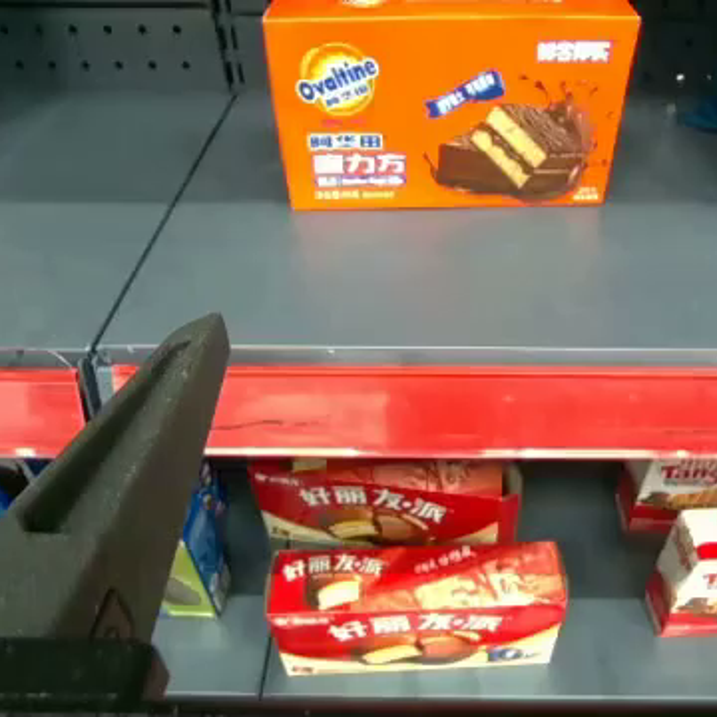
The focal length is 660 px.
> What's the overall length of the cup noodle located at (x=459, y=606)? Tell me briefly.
Maybe 22.7 centimetres.
